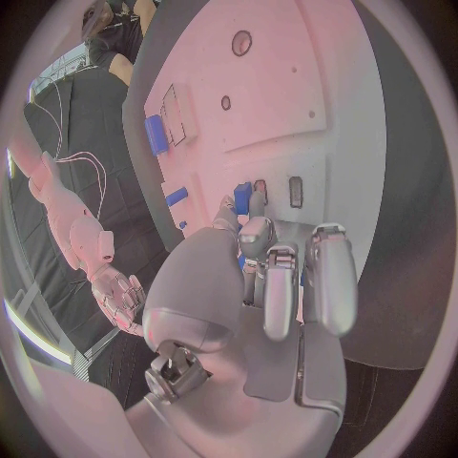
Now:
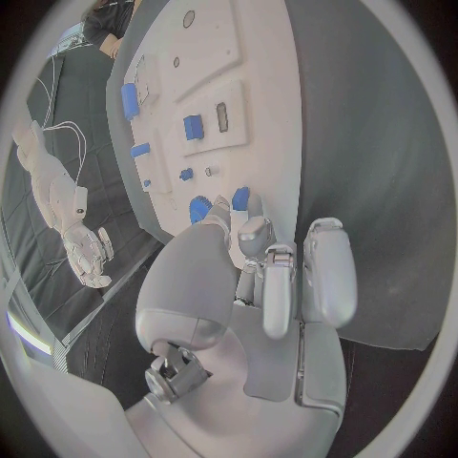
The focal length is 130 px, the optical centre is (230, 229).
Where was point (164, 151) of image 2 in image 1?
[206, 198]
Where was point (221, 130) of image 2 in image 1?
[293, 205]
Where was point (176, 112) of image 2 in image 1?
[226, 163]
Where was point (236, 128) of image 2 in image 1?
[312, 209]
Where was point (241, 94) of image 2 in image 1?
[324, 175]
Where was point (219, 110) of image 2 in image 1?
[293, 183]
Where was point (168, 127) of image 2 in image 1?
[212, 176]
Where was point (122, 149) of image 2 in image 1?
[147, 178]
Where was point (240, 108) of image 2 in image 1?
[321, 190]
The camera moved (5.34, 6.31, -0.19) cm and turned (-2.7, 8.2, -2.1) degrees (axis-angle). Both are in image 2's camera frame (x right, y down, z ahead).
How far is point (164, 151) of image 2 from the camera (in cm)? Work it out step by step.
Same point in image 1: (206, 198)
Lens distortion: too large to triangulate
Depth ≈ 20.7 cm
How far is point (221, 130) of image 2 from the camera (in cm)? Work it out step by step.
Same point in image 1: (293, 205)
Lens distortion: too large to triangulate
Depth ≈ 12.3 cm
